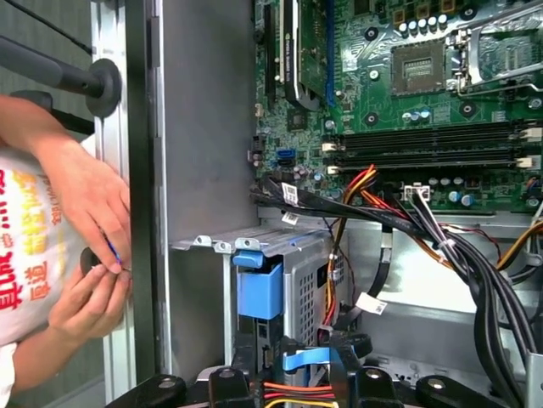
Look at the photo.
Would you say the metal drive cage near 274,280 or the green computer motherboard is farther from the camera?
the green computer motherboard
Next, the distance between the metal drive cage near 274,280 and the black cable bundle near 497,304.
13 centimeters
